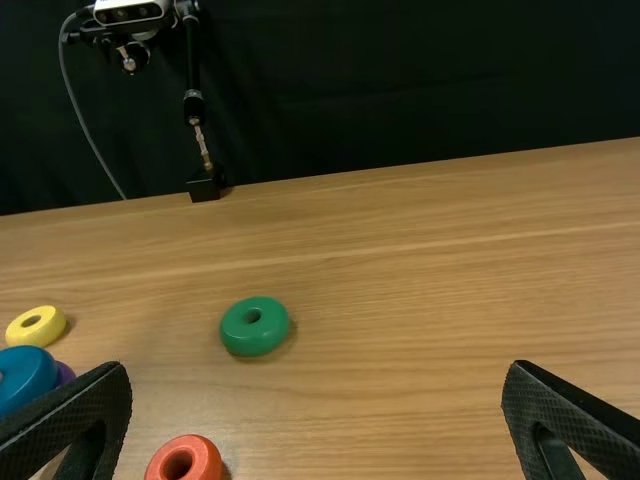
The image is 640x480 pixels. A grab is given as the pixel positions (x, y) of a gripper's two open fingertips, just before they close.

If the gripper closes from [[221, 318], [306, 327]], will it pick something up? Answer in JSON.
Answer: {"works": true}

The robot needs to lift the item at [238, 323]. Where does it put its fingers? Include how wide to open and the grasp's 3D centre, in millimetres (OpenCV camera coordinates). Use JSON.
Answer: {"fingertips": [[210, 347], [301, 315]], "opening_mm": 80, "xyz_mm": [-48, 76, 329]}

